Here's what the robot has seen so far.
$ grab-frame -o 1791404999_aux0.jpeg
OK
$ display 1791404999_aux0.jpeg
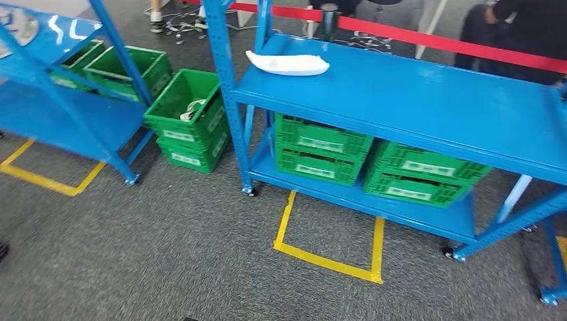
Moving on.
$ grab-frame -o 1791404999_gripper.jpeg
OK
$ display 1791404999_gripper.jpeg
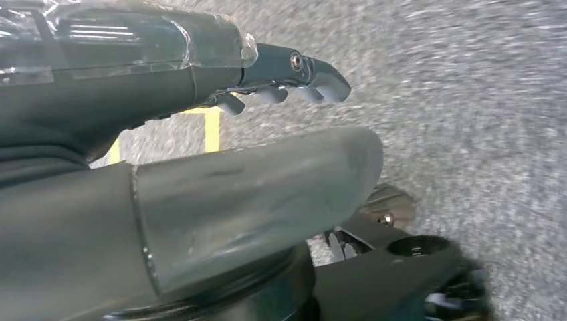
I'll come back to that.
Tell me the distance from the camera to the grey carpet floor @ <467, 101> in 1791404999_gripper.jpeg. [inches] 18.1 inches.
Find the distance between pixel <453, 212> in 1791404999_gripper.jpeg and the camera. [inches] 18.9 inches.
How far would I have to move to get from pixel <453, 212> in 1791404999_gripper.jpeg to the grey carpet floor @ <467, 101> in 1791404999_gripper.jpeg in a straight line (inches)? 7.2 inches.
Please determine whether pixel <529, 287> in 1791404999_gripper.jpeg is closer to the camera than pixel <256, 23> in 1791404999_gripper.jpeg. Yes.
